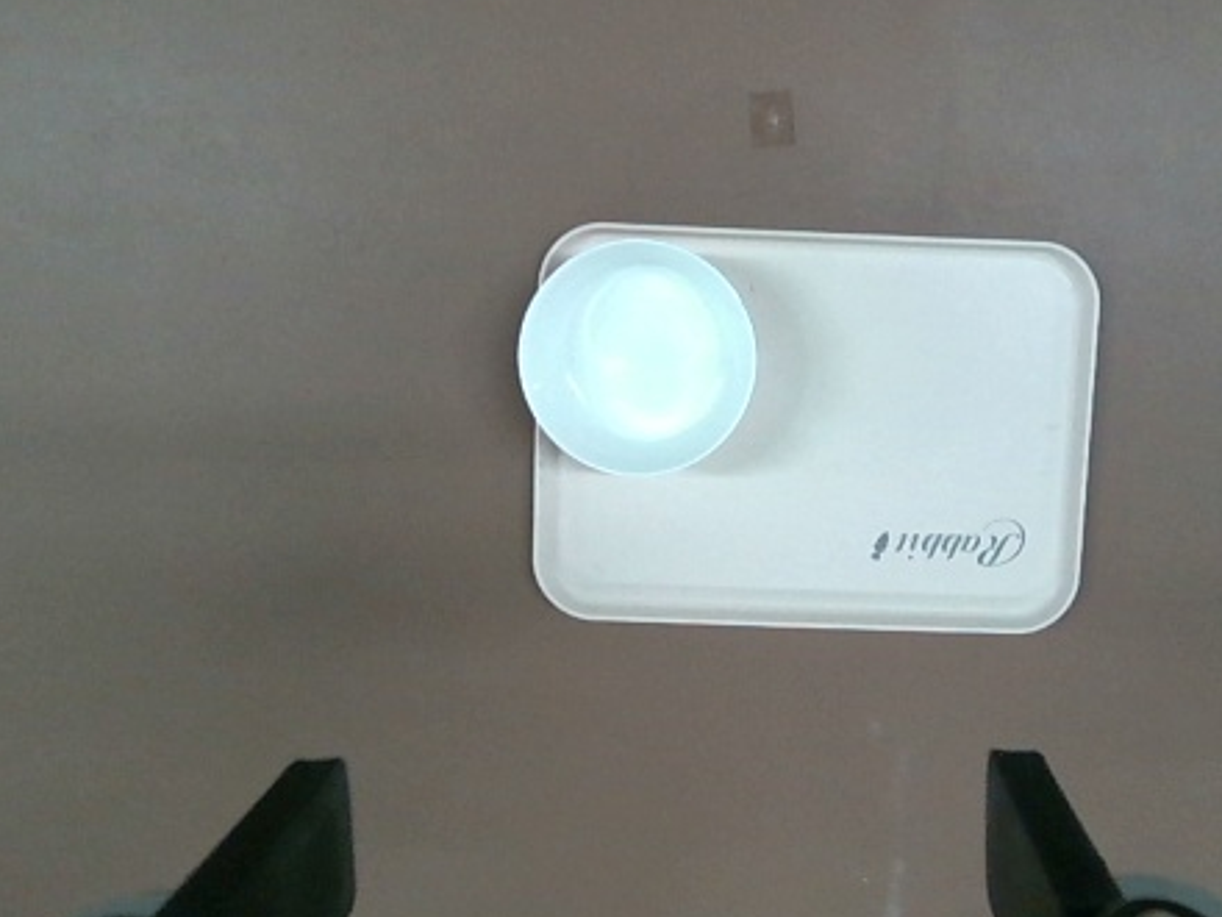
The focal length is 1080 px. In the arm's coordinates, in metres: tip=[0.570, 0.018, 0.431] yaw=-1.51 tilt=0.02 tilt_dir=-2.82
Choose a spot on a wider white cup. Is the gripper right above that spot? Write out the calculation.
Wider white cup: pixel (637, 348)
Going straight down, the gripper lands at: (719, 405)
Error right in the picture: about -0.043 m
Error up in the picture: about 0.029 m
Picture right, in the arm's axes = (cos(yaw), sin(yaw)) = (cos(-1.51), sin(-1.51)) = (0.061, -0.998)
Picture up, in the arm's axes = (-sin(yaw), cos(yaw)) = (0.998, 0.061)
Move = error right * picture right + error up * picture up = -0.043 * (0.061, -0.998) + 0.029 * (0.998, 0.061) = (0.026, 0.045) m
Target = tip + move = (0.570, 0.018) + (0.026, 0.045) = (0.596, 0.063) m
Distance to move = sqrt(0.026^2 + 0.045^2) = 0.052 m
Lined up (within 0.02 m)? 0.052 >= 0.02, so no
